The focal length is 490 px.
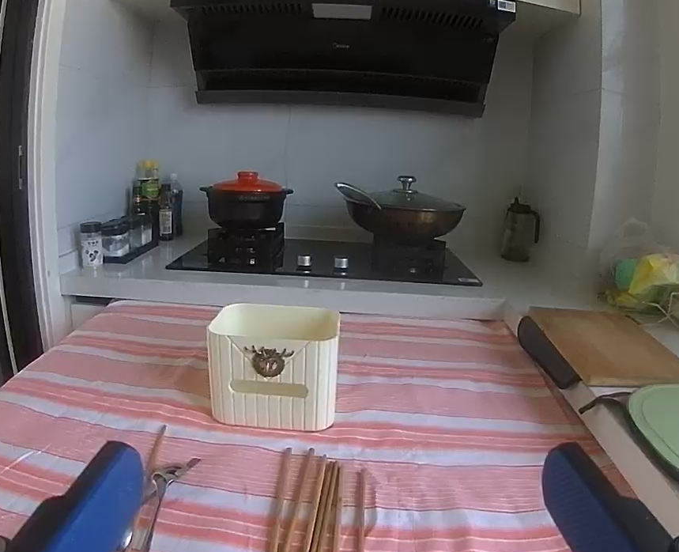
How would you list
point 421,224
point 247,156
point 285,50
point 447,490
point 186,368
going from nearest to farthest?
point 447,490, point 186,368, point 421,224, point 285,50, point 247,156

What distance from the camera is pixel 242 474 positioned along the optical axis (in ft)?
1.644

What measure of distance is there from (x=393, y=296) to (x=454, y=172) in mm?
688

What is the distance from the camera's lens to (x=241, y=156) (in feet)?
5.067

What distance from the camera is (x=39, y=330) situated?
100.1cm

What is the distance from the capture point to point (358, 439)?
1.914 feet

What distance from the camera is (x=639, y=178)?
3.390ft

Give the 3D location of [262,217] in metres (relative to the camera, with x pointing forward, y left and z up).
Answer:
(1.277, 0.203, 0.157)

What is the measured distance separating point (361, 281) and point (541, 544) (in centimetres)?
77.6

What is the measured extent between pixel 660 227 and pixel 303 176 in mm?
1079

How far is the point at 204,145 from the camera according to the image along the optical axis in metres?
1.534

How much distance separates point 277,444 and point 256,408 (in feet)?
0.185

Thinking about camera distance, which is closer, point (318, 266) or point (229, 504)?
point (229, 504)

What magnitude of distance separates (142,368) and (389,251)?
724 millimetres

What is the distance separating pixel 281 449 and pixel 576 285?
2.978 feet

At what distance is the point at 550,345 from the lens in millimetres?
762

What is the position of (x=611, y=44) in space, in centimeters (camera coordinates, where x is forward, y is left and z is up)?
(95.8, -66.3, 57.6)

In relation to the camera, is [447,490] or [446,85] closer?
[447,490]

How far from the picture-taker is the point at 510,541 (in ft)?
1.326

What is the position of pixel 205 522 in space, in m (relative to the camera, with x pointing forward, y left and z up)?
(0.419, 0.132, -0.240)

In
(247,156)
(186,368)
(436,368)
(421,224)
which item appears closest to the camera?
(186,368)

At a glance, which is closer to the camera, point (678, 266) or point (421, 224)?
point (678, 266)

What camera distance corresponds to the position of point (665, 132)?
3.204 feet
